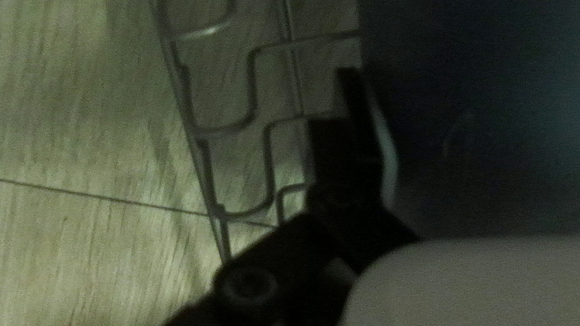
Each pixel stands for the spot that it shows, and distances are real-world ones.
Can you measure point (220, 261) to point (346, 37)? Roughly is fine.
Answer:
approximately 4 in
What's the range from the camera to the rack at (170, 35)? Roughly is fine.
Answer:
approximately 8 in
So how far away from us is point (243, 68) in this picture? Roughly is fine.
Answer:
approximately 8 in
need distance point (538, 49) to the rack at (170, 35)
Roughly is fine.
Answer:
approximately 5 in
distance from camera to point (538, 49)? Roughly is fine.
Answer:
approximately 4 in
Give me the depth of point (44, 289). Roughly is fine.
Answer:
approximately 10 in
